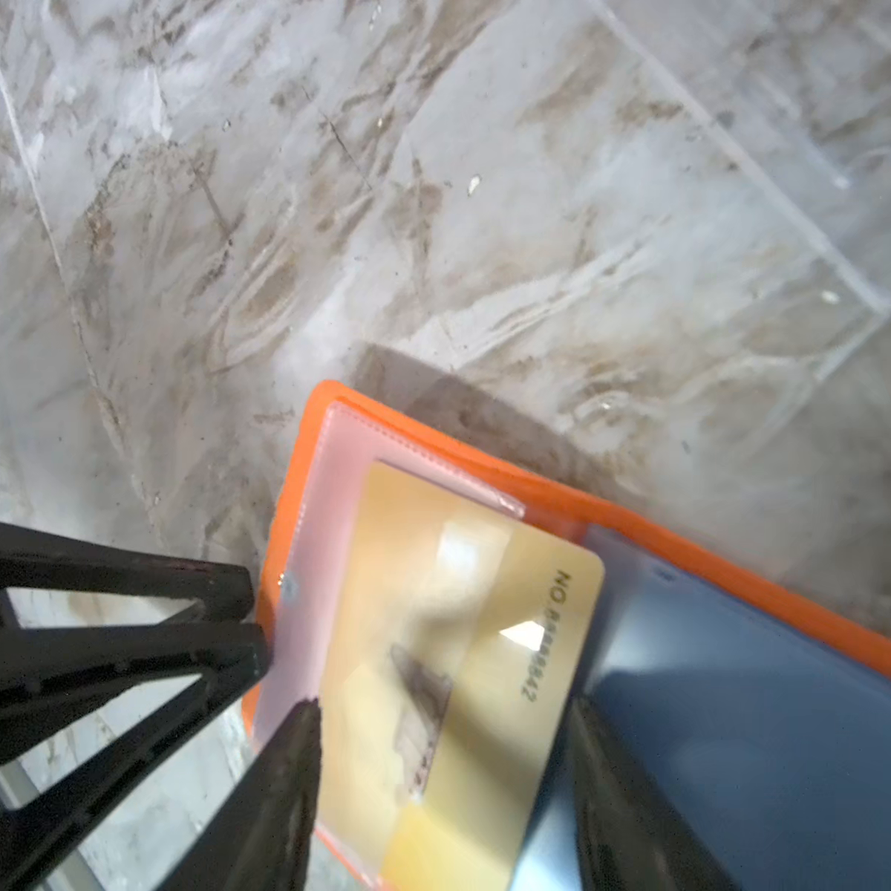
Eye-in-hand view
Moving straight along its axis, the tool tip reaches the level of the gold card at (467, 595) after 1.5 cm.
The side-to-side move that centers the gripper on the gold card is 0.5 cm right.
To be aimed dead at the gold card, I should move in my camera view up.
